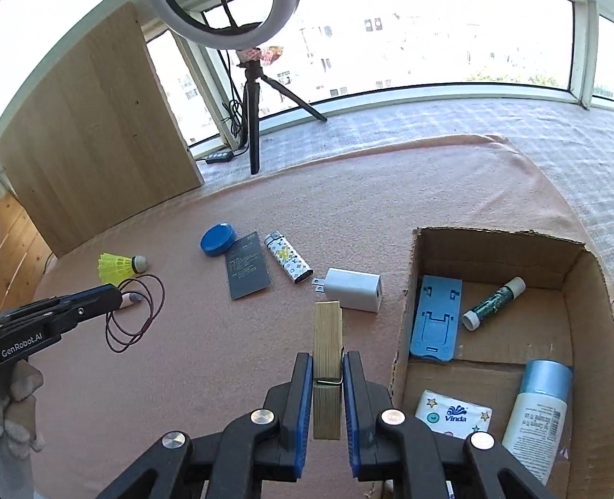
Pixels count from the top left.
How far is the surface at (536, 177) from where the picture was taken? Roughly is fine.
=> roughly 0.30 metres
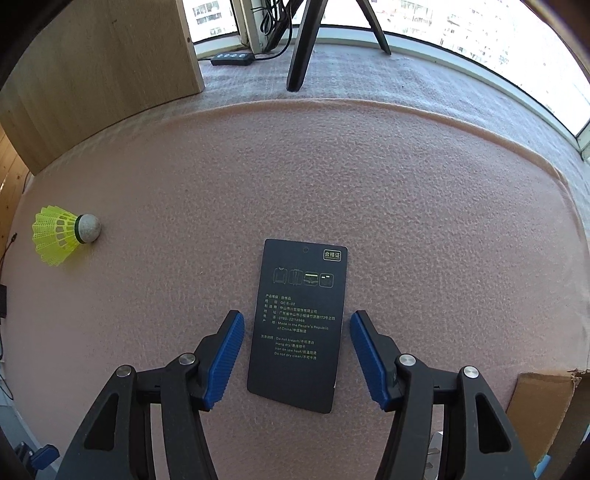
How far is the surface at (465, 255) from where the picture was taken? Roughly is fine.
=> roughly 0.13 metres
